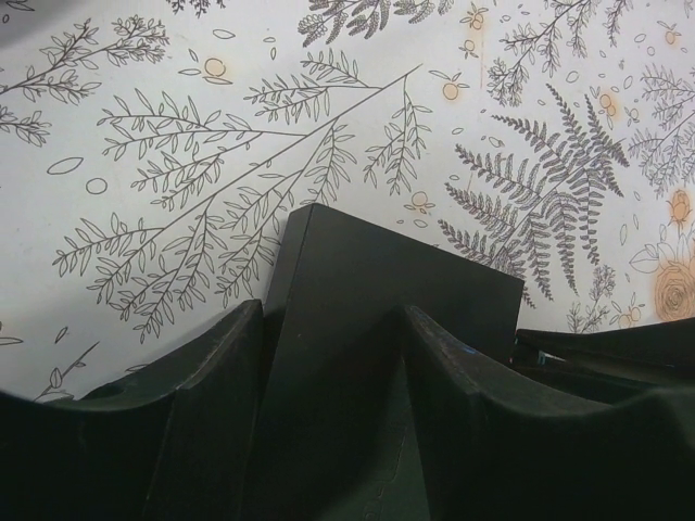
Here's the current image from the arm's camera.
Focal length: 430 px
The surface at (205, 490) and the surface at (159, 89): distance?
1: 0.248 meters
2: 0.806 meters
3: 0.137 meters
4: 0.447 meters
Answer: 3
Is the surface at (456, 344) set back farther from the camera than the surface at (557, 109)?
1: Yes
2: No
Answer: 2
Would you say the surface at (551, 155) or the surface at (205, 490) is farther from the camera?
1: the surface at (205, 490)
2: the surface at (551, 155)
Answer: 2
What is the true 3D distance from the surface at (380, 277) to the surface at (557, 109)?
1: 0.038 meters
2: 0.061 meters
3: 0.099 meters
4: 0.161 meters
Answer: 4
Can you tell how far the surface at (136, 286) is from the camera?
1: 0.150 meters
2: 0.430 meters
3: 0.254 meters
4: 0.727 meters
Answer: 1
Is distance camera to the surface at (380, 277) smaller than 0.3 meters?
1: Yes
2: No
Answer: 1
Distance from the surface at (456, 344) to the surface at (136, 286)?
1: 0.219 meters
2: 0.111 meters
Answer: 2
